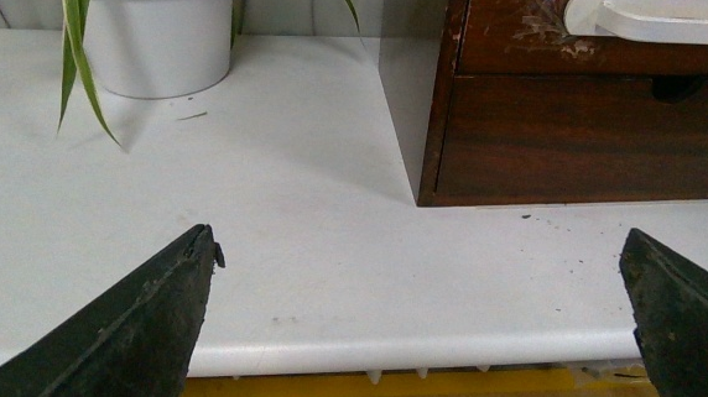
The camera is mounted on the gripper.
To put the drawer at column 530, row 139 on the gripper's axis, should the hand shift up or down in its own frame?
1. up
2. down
2

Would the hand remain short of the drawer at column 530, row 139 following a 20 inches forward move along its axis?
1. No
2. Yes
1

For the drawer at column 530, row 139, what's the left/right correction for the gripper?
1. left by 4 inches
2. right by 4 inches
2

